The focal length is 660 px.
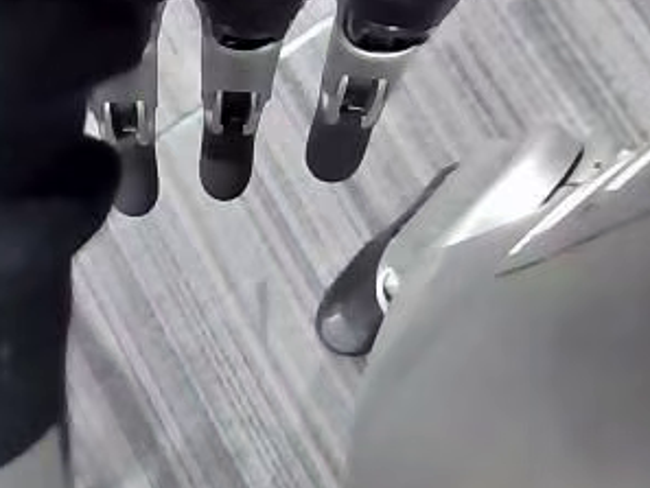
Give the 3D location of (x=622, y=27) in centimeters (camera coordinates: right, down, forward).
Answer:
(23.1, -17.2, 59.1)

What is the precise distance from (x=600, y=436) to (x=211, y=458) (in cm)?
54.9

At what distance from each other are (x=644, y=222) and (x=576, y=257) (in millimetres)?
11

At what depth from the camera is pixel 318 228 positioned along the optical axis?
60.5 cm

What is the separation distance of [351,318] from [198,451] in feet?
0.630

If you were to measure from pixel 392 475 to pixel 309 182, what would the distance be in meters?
0.497

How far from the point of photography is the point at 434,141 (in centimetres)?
60.1

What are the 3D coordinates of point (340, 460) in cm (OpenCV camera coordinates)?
(1.2, 19.0, 58.5)

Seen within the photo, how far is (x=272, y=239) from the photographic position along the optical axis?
61.0 centimetres

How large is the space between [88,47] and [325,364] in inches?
22.03

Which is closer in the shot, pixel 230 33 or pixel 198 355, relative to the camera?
pixel 230 33

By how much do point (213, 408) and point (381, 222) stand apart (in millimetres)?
228

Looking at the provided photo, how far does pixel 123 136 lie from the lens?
0.159m

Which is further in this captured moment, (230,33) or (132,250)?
(132,250)

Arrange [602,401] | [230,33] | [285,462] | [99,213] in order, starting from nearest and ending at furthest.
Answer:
[99,213], [602,401], [230,33], [285,462]

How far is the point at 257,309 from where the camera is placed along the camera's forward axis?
60.6 centimetres

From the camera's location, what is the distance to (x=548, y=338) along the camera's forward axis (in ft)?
0.374

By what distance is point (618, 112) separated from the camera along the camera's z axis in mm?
586

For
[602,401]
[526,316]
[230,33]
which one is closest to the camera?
[602,401]

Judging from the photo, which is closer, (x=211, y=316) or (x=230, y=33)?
(x=230, y=33)

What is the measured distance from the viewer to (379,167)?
60.4 cm

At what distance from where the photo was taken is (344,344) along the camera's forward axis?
582 mm

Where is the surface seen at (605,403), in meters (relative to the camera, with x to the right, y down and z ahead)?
(0.038, 0.022, 0.099)
